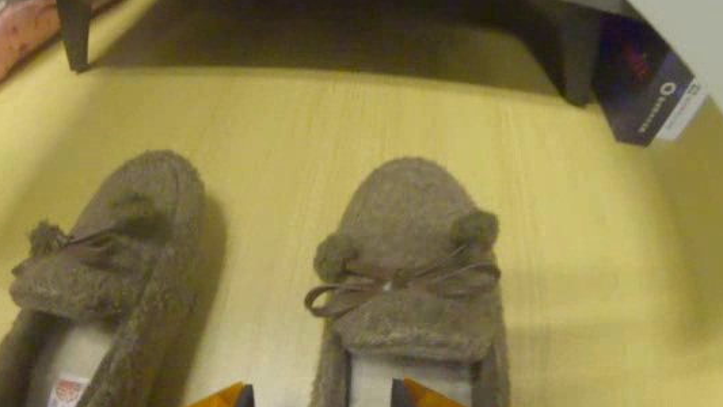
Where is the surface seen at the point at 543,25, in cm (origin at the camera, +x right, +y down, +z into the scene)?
(20.4, -22.1, 41.5)

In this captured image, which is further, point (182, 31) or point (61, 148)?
point (182, 31)

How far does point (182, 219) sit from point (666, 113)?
33.9 centimetres

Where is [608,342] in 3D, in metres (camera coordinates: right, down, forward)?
(0.137, 0.084, 0.201)

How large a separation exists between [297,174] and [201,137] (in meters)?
0.079

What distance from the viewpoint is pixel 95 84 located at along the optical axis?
321 mm

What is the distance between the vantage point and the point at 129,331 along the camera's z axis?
140mm

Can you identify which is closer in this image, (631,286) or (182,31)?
(631,286)

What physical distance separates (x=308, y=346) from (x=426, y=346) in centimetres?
7.5

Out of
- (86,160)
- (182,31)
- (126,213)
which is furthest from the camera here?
(182,31)

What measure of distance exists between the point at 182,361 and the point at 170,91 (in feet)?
0.779

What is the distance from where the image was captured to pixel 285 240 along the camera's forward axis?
9.20 inches

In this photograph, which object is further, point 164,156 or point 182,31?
point 182,31

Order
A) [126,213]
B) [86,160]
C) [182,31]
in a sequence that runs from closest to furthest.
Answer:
[126,213] < [86,160] < [182,31]

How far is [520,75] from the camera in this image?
34.6 cm

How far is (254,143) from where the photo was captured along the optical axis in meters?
0.279

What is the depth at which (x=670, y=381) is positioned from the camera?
18.5cm

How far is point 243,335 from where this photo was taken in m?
0.198

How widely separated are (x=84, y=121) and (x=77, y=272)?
0.223m

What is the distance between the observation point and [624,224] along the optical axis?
0.825 feet

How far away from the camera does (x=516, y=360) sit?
196 millimetres

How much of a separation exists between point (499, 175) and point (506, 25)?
0.792 feet

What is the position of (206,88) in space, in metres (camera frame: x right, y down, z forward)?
(-0.119, -0.103, 0.315)
